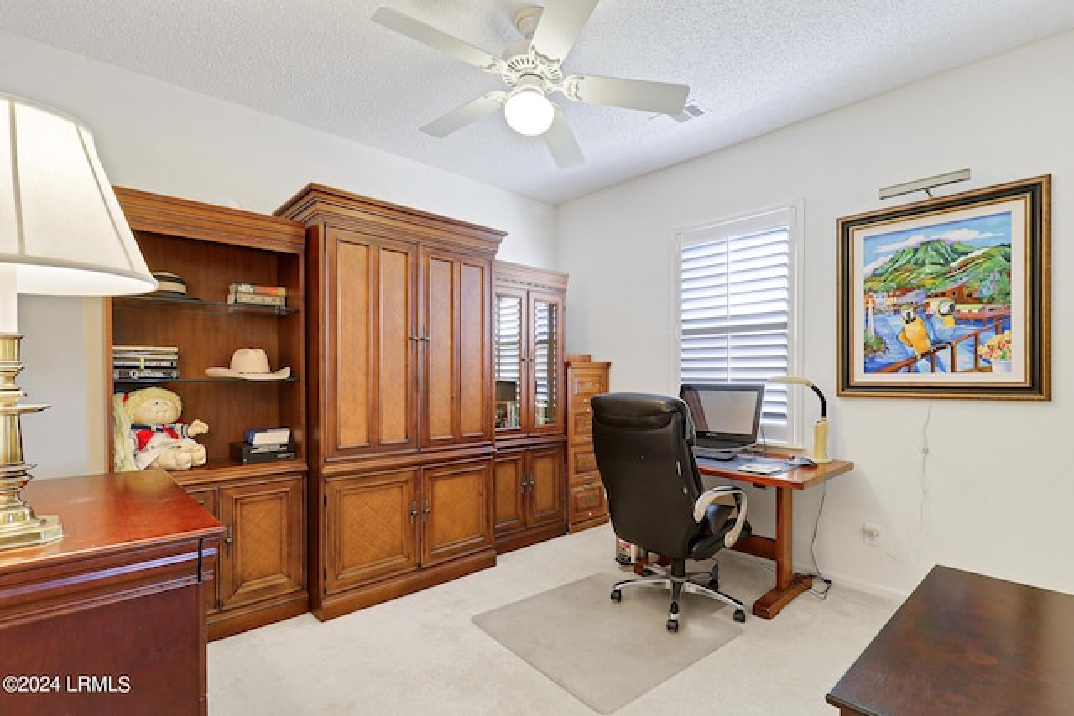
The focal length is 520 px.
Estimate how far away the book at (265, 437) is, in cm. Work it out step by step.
Endpoints: (244, 439), (291, 435)
True size ≈ 24.8 cm
Apparent size = √((291 - 244)² + (439 - 435)²) = 47 px
Depth = focal length · true size / apparent size = 520 · 24.8 / 47 = 274.4 cm
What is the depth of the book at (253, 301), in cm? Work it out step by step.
Endpoints: (227, 298), (286, 303)
True size ≈ 31.7 cm
Apparent size = √((286 - 227)² + (303 - 298)²) = 59 px
Depth = focal length · true size / apparent size = 520 · 31.7 / 59 = 279.4 cm
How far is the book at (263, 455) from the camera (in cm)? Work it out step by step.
Endpoints: (230, 453), (295, 453)
True size ≈ 34.4 cm
Apparent size = 295 - 230 = 65 px
Depth = focal length · true size / apparent size = 520 · 34.4 / 65 = 275.2 cm
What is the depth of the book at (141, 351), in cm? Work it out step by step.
Endpoints: (112, 350), (179, 350)
True size ≈ 32.1 cm
Apparent size = 179 - 112 = 67 px
Depth = focal length · true size / apparent size = 520 · 32.1 / 67 = 249.1 cm
